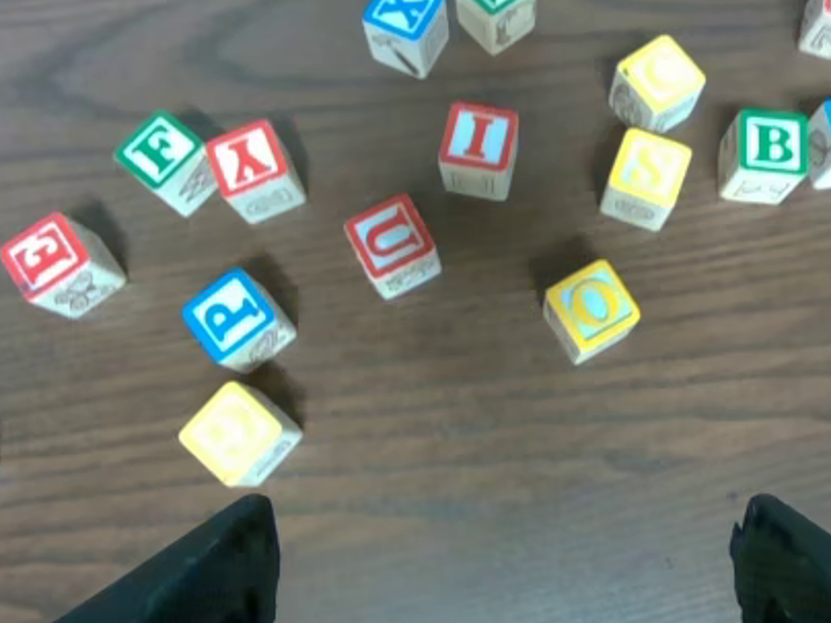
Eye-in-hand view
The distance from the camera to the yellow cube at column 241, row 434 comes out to 25.8 centimetres.
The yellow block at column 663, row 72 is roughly 2.8 centimetres across.
